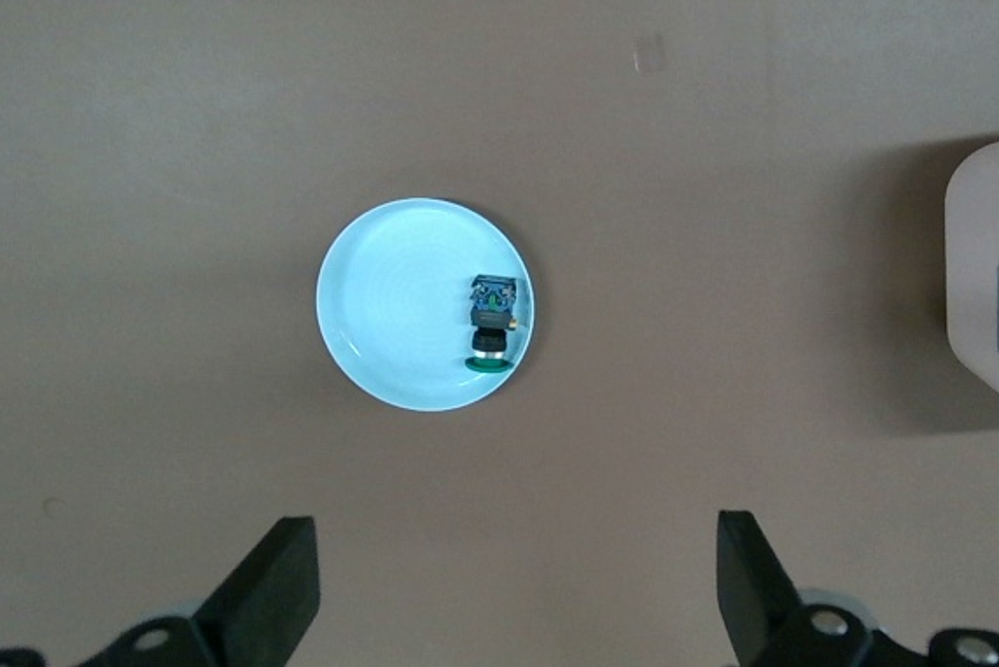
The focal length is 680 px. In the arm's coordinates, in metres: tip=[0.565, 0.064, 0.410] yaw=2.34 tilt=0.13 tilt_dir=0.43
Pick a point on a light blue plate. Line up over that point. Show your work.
Light blue plate: at (396, 277)
Going straight down, the gripper lands at: (571, 240)
Offset right in the picture ≈ -0.150 m
Offset up in the picture ≈ -0.029 m
Picture right, in the arm's axes = (cos(yaw), sin(yaw)) = (cos(2.34), sin(2.34)) = (-0.696, 0.718)
Picture up, in the arm's axes = (-sin(yaw), cos(yaw)) = (-0.718, -0.696)
Move = offset right * picture right + offset up * picture up = -0.150 * (-0.696, 0.718) + (-0.029) * (-0.718, -0.696) = (0.125, -0.088) m
New position = tip + move = (0.565, 0.064) + (0.125, -0.088) = (0.690, -0.024) m
Length of the move = sqrt(0.125^2 + (-0.088)^2) = 0.153 m
Lined up before moving (within 0.02 m)? 0.153 >= 0.02, so no
